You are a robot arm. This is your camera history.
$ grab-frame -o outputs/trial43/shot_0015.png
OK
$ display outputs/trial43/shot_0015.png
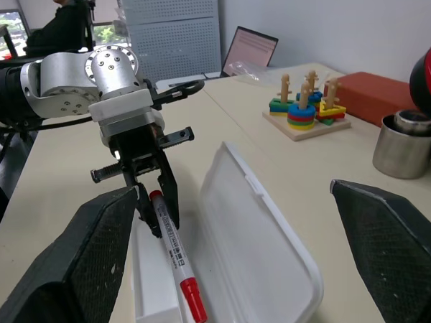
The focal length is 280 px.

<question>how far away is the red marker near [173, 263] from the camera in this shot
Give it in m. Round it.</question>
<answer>Roughly 0.24 metres</answer>
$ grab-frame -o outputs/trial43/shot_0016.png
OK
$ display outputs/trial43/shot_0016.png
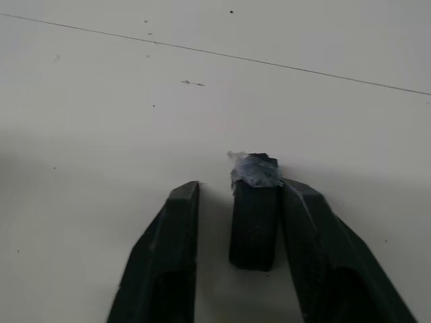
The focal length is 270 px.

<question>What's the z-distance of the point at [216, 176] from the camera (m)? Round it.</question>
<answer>Roughly 0.10 metres</answer>
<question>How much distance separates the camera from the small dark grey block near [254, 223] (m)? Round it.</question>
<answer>Roughly 0.09 metres</answer>
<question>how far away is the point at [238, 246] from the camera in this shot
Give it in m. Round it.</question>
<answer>Roughly 0.09 metres</answer>
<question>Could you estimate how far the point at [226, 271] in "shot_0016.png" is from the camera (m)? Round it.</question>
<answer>Roughly 0.09 metres</answer>
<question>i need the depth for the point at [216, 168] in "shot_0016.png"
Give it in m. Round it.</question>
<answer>Roughly 0.11 metres</answer>
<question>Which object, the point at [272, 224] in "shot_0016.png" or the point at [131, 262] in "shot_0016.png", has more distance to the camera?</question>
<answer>The point at [272, 224] in "shot_0016.png"</answer>
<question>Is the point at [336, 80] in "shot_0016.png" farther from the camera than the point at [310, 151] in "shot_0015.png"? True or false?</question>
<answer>False</answer>
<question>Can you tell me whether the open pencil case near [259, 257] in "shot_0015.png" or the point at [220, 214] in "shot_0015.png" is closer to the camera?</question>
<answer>The open pencil case near [259, 257] in "shot_0015.png"</answer>
